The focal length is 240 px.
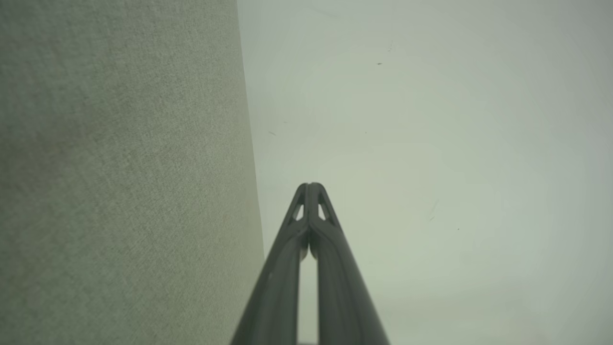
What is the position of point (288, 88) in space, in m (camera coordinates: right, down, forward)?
(-0.036, -0.170, 0.517)

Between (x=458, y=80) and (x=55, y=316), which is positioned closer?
(x=55, y=316)

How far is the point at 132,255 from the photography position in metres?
0.127

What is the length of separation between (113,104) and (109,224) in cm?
5.9

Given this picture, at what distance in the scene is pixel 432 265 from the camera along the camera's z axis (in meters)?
0.743

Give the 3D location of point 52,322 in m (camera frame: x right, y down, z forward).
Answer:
(-0.103, 0.064, 0.088)

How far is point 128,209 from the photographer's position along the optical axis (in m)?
0.122

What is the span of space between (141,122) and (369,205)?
62.8 cm

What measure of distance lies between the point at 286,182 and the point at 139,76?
1.801ft

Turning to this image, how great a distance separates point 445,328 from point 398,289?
0.282m

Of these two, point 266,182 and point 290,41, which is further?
point 266,182

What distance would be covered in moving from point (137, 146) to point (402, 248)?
782mm

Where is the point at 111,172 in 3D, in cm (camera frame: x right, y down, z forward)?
(-9.3, 0.3, 11.1)

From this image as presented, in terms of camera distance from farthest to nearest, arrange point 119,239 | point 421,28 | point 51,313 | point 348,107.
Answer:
point 348,107, point 421,28, point 119,239, point 51,313

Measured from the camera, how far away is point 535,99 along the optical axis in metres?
0.472

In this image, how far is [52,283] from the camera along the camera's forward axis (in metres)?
0.088

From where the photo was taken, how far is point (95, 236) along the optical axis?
10.5 centimetres

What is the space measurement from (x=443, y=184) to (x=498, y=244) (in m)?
0.277

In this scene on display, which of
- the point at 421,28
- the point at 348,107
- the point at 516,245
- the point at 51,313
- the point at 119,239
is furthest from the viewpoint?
the point at 516,245

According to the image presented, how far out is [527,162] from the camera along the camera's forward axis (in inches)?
21.21

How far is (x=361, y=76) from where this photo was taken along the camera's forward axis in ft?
1.605

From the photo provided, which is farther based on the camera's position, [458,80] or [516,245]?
[516,245]

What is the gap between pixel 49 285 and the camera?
0.087 meters
